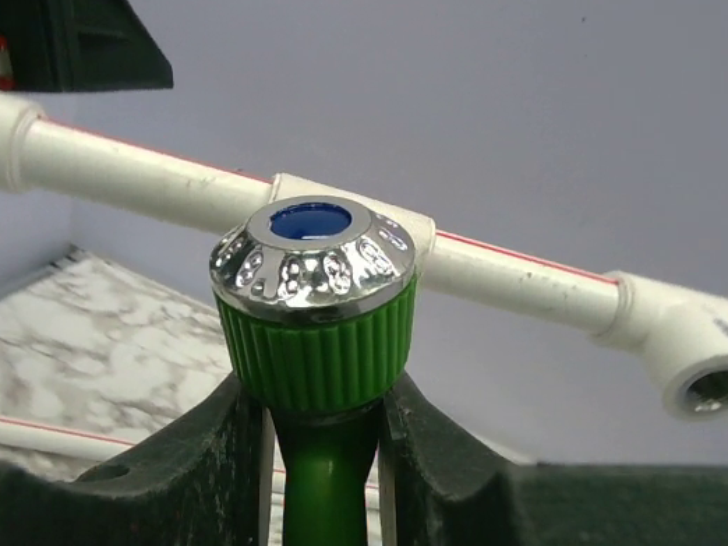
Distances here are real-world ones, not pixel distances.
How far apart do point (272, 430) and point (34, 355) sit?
60.5 cm

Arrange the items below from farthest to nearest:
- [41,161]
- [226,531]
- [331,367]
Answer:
[41,161] → [331,367] → [226,531]

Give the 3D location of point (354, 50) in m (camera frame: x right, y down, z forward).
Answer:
(-0.010, -0.238, 0.598)

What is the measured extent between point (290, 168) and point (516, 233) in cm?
28.0

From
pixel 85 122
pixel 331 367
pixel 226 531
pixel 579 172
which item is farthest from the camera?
pixel 85 122

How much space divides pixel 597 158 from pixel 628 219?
0.074 metres

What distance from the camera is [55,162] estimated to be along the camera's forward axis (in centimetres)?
18.5

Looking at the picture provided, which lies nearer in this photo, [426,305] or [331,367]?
[331,367]

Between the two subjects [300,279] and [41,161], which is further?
[41,161]

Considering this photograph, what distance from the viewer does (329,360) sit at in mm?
96

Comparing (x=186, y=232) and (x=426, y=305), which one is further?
(x=186, y=232)

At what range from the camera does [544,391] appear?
2.259ft

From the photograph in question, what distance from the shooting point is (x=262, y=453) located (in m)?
0.106

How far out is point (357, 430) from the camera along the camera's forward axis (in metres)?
0.114

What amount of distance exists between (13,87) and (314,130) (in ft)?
1.463

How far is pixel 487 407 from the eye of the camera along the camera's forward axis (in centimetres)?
72.3

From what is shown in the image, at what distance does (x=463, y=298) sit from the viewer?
223 millimetres

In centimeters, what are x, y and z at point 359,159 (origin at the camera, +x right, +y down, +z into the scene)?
(-0.6, -13.2, 64.7)

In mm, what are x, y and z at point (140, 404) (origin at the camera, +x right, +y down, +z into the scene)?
(-250, 146, 594)

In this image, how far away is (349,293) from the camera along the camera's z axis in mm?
91

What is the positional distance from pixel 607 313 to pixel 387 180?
0.440 meters

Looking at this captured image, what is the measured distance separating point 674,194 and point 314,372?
57.1 cm

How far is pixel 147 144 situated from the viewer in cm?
72.8
